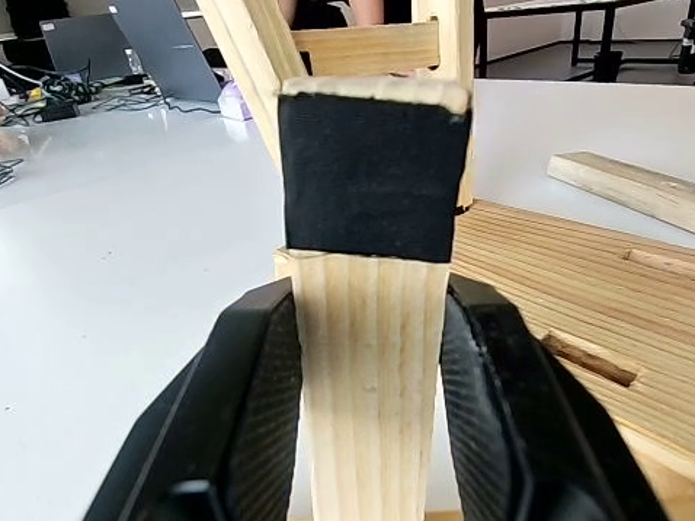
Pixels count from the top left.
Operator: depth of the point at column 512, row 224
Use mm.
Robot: 247 mm.
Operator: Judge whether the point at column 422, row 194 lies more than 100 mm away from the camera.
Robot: no
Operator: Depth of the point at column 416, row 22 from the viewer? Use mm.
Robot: Depth: 250 mm.
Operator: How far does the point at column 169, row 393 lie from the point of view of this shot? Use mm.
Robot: Approximately 64 mm.
